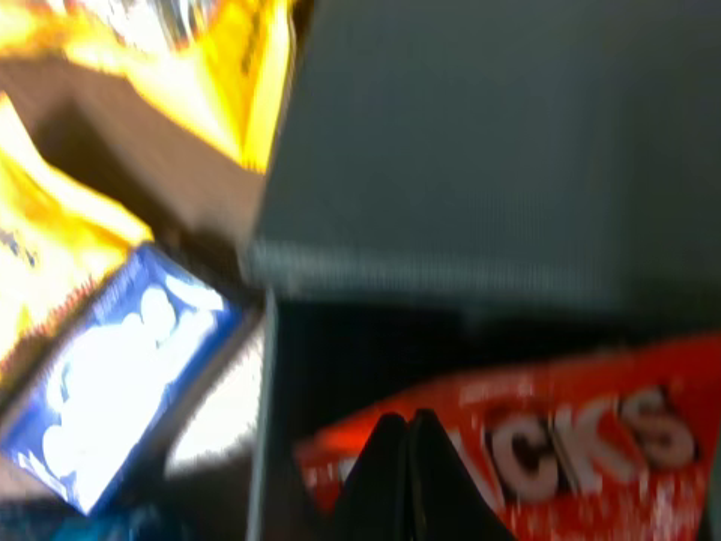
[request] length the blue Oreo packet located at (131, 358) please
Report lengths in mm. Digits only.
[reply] 77
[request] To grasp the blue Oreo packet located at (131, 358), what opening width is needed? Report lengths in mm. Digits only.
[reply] 37
